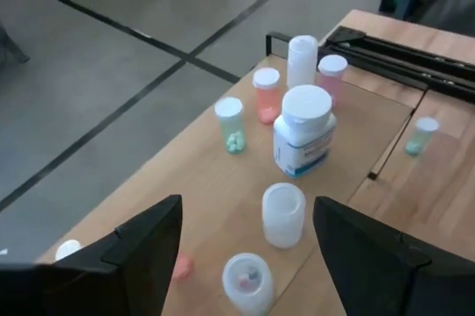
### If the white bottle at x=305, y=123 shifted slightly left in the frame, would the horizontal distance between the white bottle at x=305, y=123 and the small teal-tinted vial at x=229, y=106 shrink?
Yes

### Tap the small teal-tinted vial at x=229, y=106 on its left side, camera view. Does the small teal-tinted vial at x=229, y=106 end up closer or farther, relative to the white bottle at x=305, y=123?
Closer

